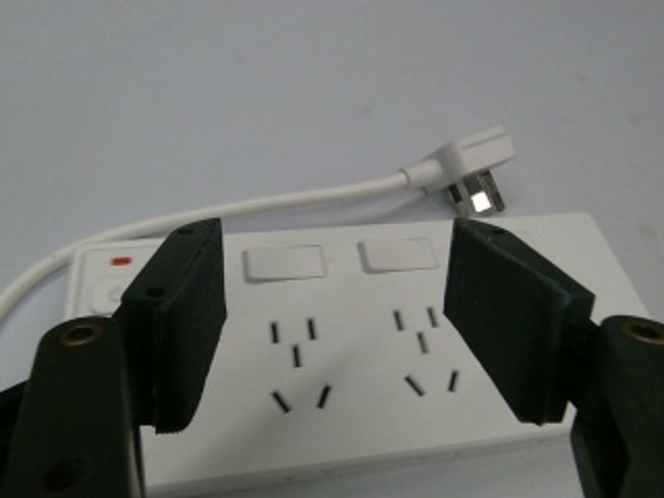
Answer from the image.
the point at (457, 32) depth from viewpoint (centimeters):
31.0
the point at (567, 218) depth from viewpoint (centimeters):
19.8
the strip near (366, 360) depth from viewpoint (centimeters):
15.2
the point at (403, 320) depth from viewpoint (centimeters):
16.1
